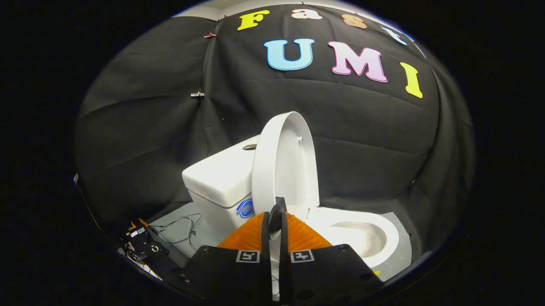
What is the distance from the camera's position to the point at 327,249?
0.220ft

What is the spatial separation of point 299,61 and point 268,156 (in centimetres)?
83.3

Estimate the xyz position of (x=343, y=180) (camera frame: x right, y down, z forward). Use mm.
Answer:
(453, 171, 852)

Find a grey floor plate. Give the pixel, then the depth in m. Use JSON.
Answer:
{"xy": [179, 225], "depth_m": 0.736}

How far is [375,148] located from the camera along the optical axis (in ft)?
2.27

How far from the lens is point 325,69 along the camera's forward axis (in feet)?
1.99

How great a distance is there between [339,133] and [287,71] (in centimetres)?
52.4

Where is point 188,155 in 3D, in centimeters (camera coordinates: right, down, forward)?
(-66.7, -2.6, 91.1)

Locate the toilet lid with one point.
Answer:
(285,166)

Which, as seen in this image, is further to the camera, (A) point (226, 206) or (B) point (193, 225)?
(B) point (193, 225)

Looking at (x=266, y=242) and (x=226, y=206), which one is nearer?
(x=266, y=242)

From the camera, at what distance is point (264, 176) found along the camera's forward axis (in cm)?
14.7

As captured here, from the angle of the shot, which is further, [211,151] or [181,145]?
[211,151]

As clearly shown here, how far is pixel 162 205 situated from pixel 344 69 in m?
1.68

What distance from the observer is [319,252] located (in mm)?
65

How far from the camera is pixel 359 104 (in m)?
0.62

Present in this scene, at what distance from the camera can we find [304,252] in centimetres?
6.8

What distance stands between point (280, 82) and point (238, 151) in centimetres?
66.5

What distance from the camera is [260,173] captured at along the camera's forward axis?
5.87 inches
